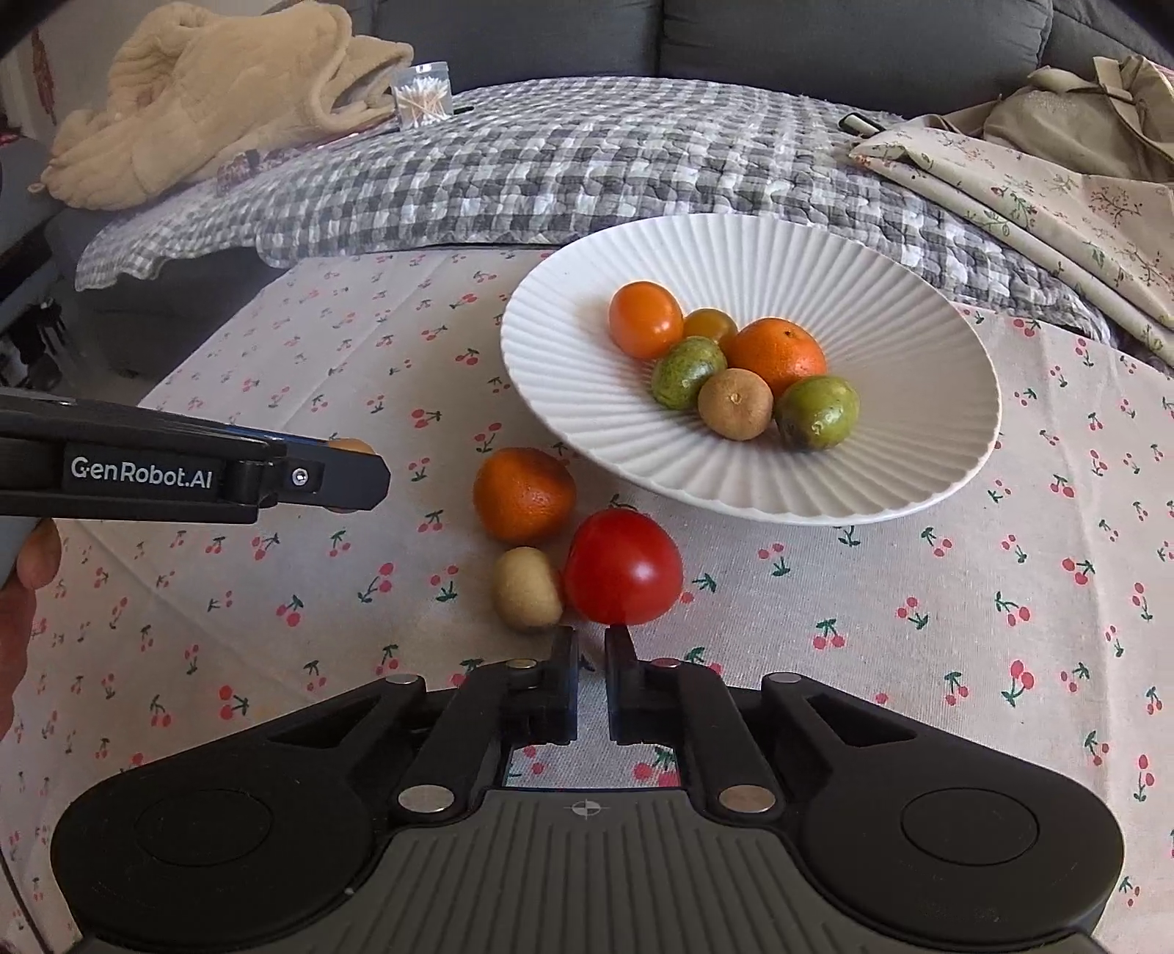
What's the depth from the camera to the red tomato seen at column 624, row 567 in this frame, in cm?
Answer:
16.2
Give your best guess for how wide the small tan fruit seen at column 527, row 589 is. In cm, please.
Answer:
2.2
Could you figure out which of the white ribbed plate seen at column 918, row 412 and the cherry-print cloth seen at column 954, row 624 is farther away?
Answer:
white ribbed plate
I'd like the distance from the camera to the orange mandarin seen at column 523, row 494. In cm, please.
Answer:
18.5
